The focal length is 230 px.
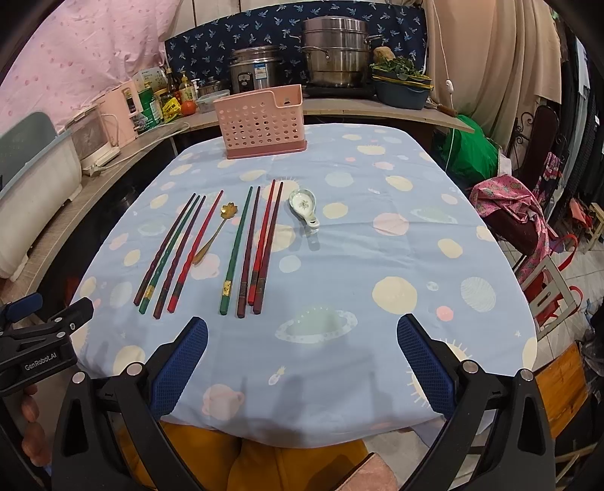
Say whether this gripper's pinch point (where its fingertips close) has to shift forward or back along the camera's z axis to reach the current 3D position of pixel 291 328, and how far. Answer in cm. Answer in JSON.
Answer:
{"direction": "forward", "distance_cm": 8.1}

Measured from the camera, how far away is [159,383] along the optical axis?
0.06 metres

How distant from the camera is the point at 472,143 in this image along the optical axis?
2.300 feet

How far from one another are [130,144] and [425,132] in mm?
1106

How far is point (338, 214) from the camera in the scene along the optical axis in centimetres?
31.2

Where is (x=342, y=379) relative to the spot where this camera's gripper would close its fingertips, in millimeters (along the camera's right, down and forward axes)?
(31, 68, 44)

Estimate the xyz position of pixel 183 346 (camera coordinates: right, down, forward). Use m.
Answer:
(-0.050, 0.039, 0.084)

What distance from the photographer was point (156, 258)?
28.8cm

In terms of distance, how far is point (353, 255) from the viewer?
0.863ft

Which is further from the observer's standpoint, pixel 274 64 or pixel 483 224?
pixel 274 64

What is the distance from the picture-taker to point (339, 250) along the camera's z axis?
27.0cm

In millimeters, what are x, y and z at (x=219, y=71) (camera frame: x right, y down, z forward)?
(-481, -1041, 970)

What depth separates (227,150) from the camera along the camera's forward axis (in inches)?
19.10

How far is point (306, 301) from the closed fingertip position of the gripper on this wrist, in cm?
10.1

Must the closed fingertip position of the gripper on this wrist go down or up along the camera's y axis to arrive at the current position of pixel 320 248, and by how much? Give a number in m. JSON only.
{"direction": "up", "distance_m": 0.043}

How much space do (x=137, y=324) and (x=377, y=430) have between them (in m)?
0.28

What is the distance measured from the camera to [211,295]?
24.2 centimetres

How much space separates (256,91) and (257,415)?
558 mm

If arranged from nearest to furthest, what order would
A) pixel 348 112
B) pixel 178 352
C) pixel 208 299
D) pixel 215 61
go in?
1. pixel 178 352
2. pixel 208 299
3. pixel 348 112
4. pixel 215 61

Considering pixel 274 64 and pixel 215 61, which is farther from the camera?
pixel 215 61

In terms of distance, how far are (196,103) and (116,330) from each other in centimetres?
94.7

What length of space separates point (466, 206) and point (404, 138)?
0.30 m

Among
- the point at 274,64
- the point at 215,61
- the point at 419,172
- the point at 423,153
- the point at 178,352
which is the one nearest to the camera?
the point at 178,352

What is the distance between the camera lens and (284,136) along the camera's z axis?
17.80 inches

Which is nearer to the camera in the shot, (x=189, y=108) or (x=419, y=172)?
(x=419, y=172)

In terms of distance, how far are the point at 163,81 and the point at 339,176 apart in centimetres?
133.0

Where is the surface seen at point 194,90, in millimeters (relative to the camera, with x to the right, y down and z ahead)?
(-571, -859, 907)
